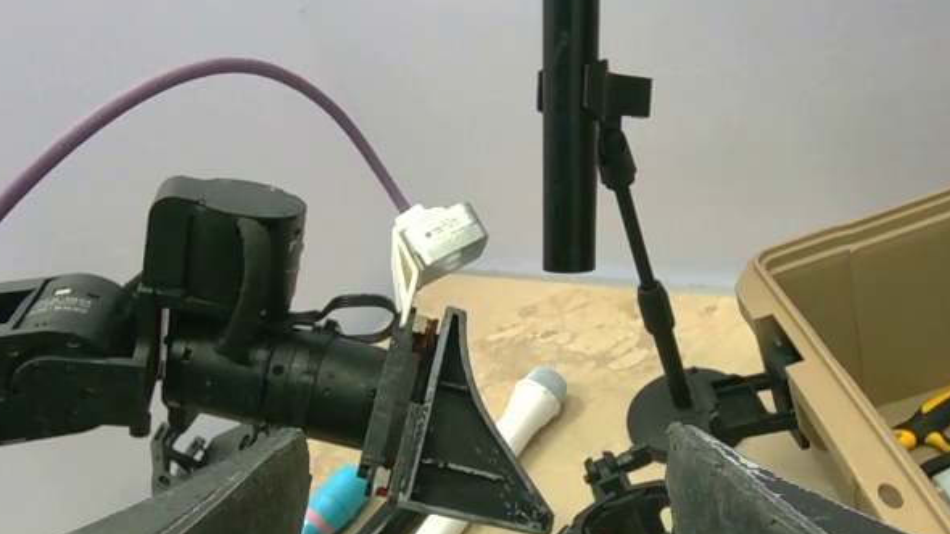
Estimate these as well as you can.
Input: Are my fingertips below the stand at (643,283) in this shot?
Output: yes
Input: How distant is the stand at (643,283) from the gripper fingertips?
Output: 16.6 inches
